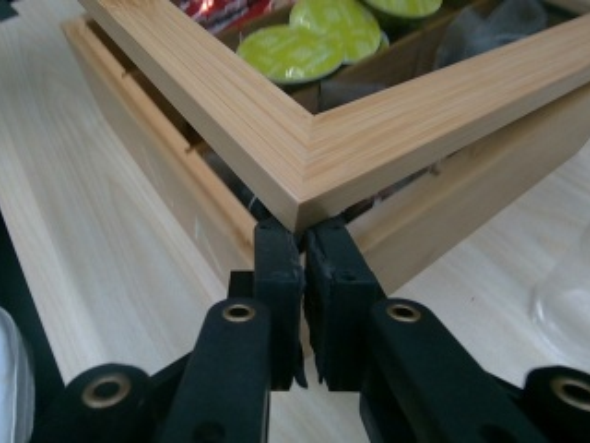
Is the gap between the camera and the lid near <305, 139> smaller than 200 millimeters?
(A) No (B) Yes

B

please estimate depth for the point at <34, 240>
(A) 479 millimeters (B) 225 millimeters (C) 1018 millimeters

B

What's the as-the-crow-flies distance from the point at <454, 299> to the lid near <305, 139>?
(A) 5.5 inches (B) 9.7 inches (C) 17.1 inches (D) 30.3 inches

A

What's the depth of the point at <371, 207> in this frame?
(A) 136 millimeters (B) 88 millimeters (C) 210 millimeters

A

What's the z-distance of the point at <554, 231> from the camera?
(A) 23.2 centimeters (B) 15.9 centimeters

A

